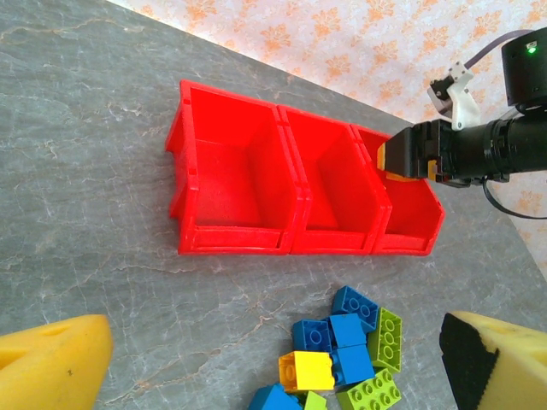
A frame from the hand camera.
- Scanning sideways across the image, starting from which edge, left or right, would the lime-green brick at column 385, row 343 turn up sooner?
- Right.
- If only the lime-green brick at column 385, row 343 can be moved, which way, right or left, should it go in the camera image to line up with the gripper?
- Left.
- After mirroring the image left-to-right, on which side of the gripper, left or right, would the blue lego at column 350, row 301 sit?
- Left.
